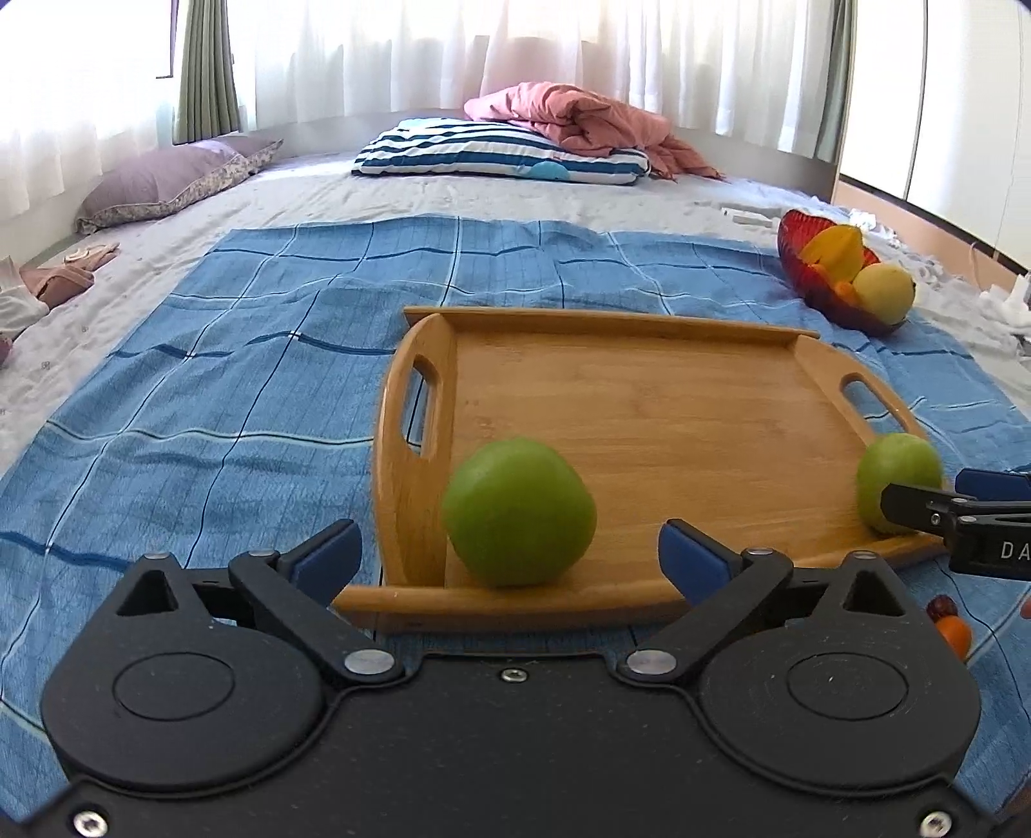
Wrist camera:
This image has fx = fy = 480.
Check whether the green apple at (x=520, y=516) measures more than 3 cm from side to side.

yes

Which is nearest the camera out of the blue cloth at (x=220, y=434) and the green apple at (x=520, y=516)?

the green apple

